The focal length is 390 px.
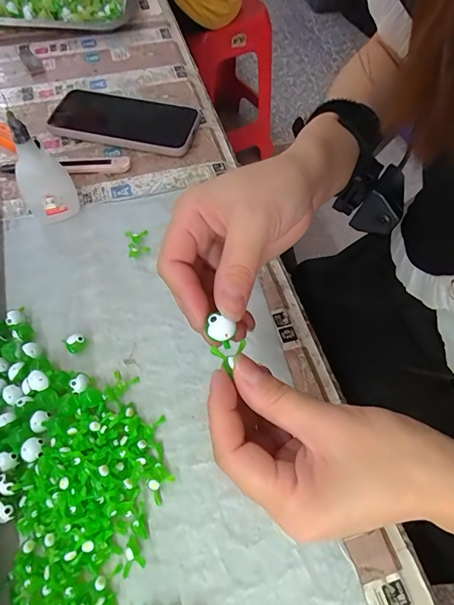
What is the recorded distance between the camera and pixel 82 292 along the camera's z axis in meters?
0.337

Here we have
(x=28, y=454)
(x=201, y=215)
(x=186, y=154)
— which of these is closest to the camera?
(x=201, y=215)

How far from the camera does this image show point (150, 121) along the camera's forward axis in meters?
0.444

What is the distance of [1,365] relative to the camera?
0.941ft

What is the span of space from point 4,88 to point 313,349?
1.643 feet

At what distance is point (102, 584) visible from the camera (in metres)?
0.223

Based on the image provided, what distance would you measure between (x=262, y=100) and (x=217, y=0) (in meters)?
0.446

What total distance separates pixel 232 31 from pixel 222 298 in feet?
4.226

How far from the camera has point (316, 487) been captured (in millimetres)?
153

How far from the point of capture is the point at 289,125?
182.6 cm

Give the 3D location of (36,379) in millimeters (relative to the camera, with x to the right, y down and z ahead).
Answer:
(-133, 53, 269)

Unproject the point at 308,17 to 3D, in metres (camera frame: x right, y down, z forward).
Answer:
(0.497, -1.738, 2.354)

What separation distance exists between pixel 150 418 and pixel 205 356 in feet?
0.202

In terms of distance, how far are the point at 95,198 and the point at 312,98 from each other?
1866 mm

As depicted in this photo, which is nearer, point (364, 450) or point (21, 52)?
point (364, 450)

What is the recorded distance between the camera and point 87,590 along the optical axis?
8.81 inches

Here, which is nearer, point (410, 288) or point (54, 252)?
point (410, 288)

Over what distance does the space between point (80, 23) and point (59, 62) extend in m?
0.074

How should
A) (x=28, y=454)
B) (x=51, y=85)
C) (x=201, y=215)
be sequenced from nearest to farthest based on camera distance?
(x=201, y=215), (x=28, y=454), (x=51, y=85)

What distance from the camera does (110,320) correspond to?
0.321 m

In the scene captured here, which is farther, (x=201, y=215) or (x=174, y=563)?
(x=174, y=563)

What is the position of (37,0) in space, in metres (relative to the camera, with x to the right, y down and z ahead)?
(-0.268, -0.427, 0.547)

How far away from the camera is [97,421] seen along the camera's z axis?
0.266m
